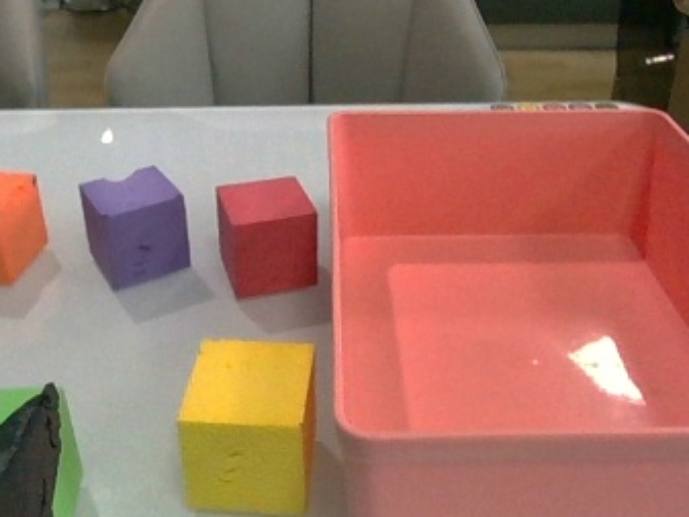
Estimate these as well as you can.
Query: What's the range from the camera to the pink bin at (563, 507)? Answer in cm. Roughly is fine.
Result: 34 cm
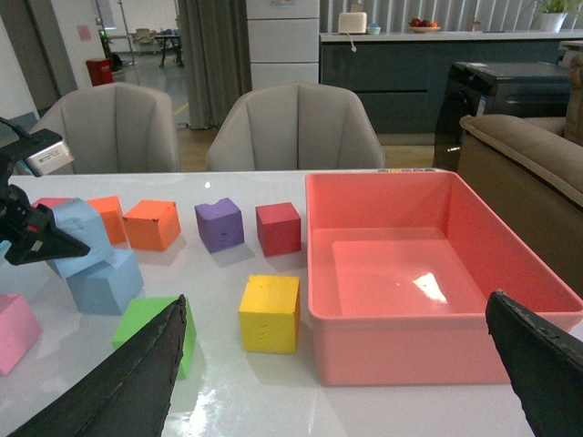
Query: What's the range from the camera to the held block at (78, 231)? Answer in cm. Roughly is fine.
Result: 40 cm
